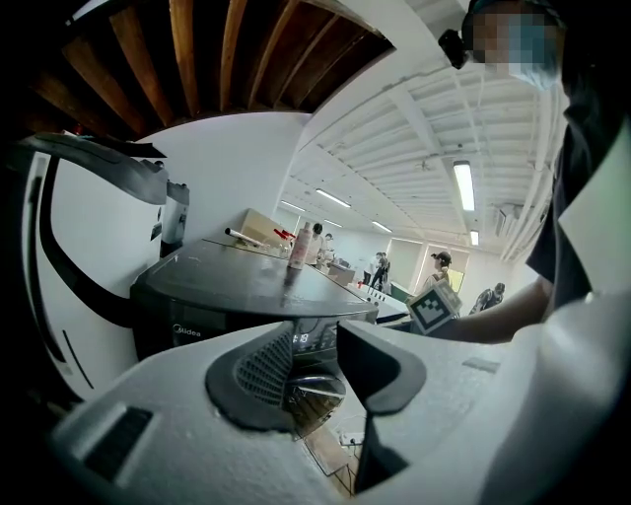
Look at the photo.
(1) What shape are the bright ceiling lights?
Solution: They are long, narrow rectangles.
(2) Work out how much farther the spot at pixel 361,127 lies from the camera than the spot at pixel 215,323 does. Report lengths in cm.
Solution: Approximately 146.8 cm
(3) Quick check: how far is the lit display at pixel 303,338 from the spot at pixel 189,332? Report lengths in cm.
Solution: Approximately 20.8 cm
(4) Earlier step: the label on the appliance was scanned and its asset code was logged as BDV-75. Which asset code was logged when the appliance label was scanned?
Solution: BDV-75
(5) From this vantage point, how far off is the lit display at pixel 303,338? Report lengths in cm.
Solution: Approximately 27.8 cm
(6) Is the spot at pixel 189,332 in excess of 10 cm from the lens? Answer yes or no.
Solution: Yes
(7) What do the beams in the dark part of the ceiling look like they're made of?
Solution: Wood
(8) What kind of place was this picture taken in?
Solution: It is a large, bright indoor room with white walls and several people working in the background.
